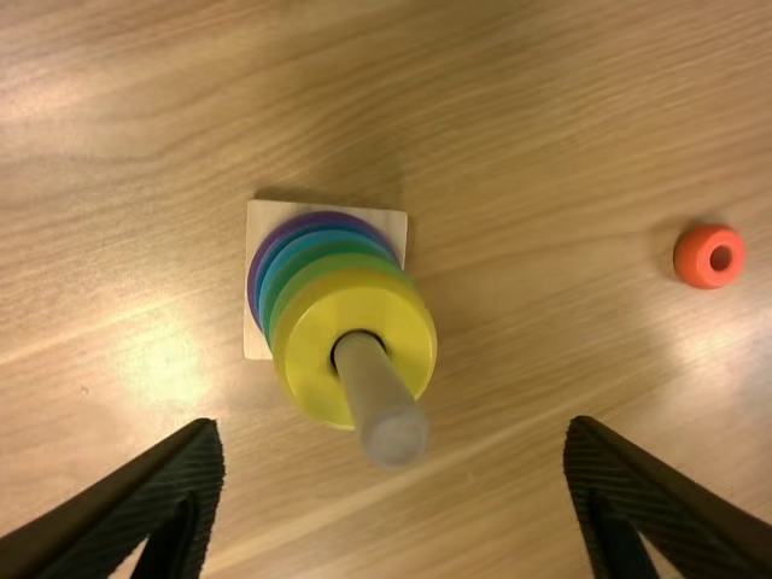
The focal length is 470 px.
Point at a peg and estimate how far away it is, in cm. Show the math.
Position in the image: (375, 385)
Opposite edges: (350, 412), (405, 384)
Size in pixels = √((405 - 350)² + (412 - 384)²) = 62 px
Real size ≈ 1.4 cm
Depth = focal length × real size / size in pixels = 470 × 1.4 / 62 = 10.6 cm
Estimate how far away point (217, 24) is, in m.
0.232
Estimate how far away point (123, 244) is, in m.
0.243
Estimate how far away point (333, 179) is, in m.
0.259
